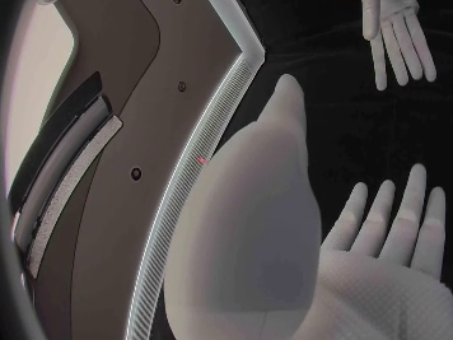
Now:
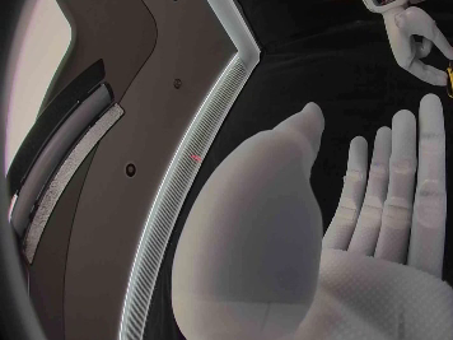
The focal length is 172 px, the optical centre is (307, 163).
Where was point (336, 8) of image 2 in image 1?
[341, 5]
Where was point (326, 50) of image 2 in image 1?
[332, 49]
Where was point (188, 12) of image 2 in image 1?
[191, 14]
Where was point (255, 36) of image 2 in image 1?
[259, 36]
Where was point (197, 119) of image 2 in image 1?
[202, 121]
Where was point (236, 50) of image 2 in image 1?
[240, 50]
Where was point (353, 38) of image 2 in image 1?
[359, 37]
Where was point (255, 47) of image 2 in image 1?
[259, 48]
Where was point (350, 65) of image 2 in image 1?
[357, 65]
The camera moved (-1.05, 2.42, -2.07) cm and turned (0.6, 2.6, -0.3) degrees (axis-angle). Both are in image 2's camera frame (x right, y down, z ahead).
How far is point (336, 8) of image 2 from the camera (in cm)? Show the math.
In image 1: (341, 5)
Lens distortion: too large to triangulate
Depth by eye ≈ 110.1 cm
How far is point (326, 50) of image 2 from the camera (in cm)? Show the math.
In image 1: (332, 49)
Lens distortion: too large to triangulate
Depth by eye ≈ 117.5 cm
